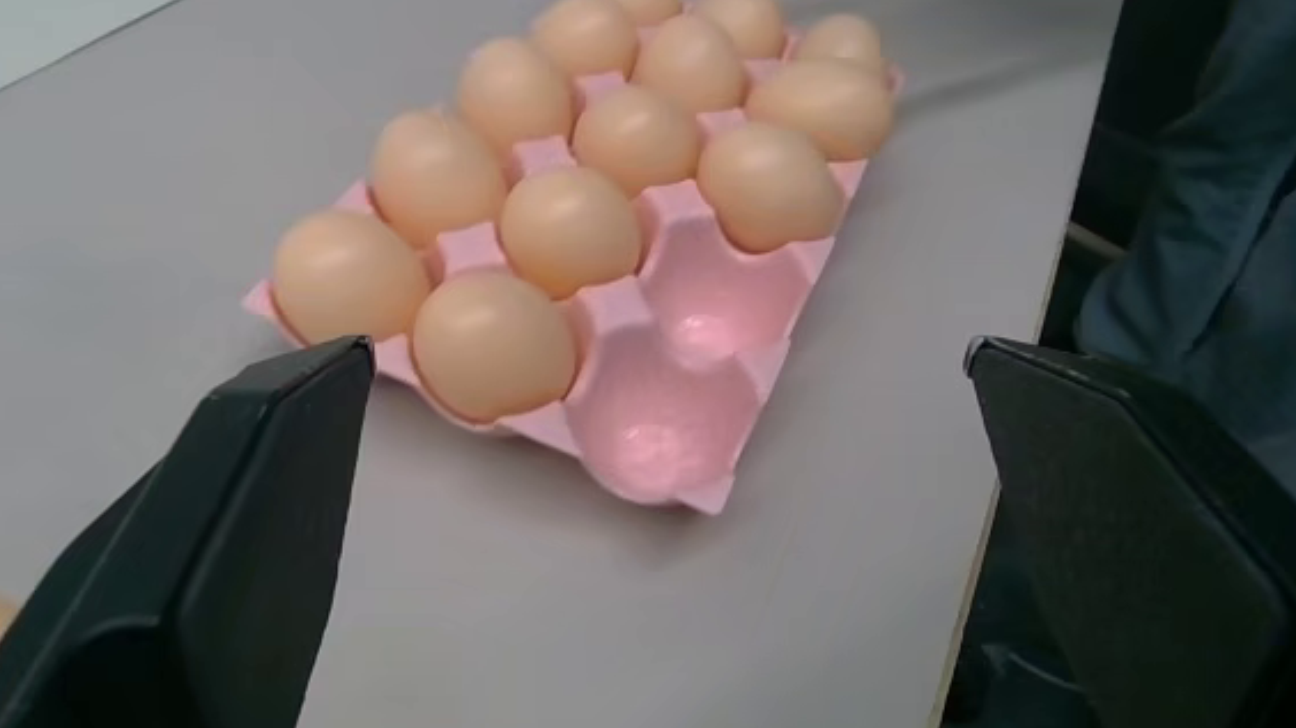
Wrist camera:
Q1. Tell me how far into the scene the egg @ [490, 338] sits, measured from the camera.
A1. Roughly 0.21 metres.

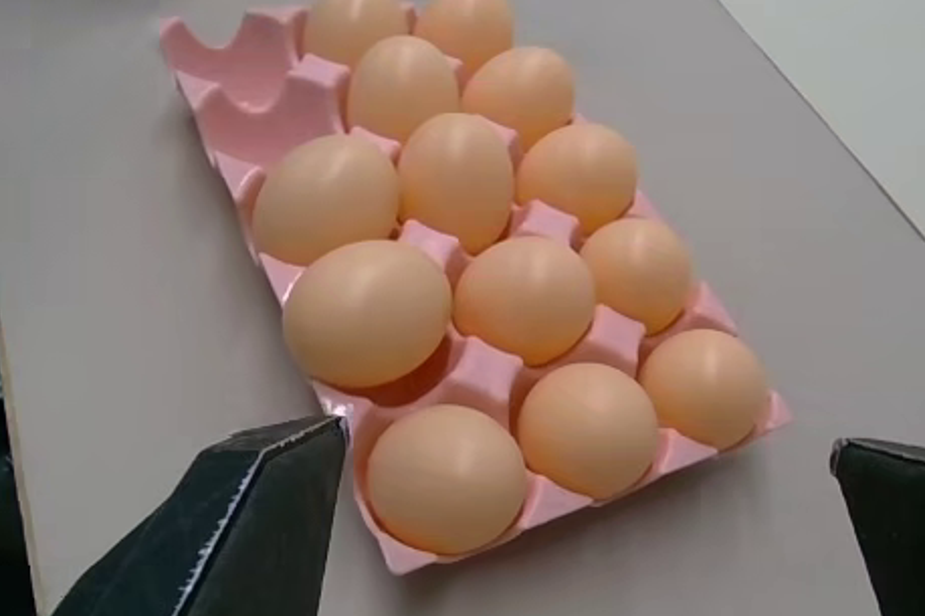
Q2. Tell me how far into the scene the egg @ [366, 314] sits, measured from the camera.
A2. Roughly 0.21 metres.

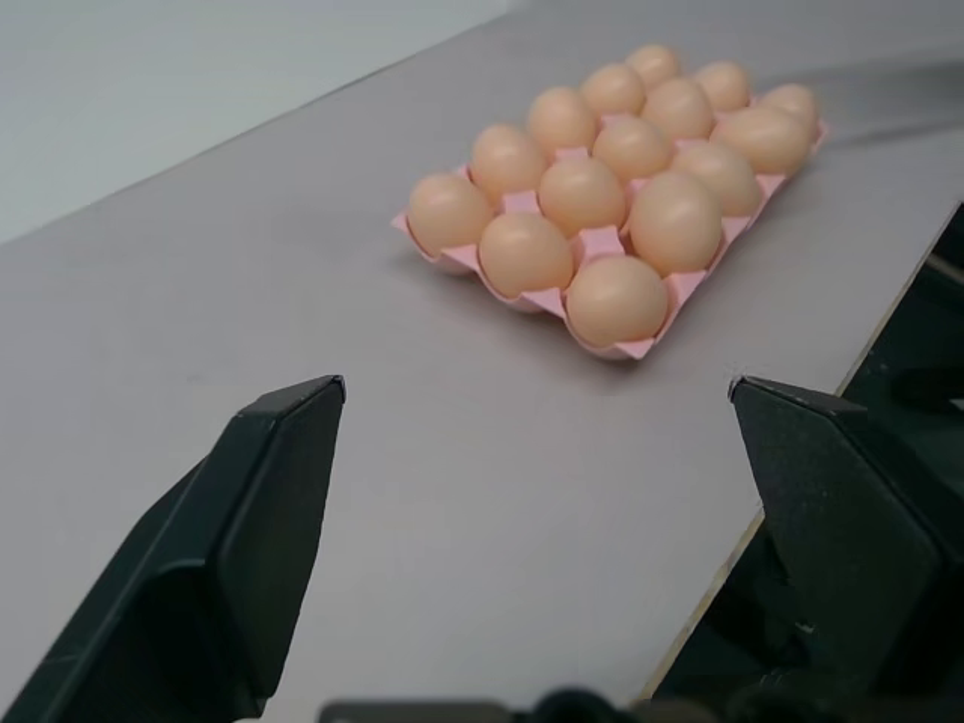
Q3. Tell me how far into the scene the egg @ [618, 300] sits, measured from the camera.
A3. Roughly 0.23 metres.

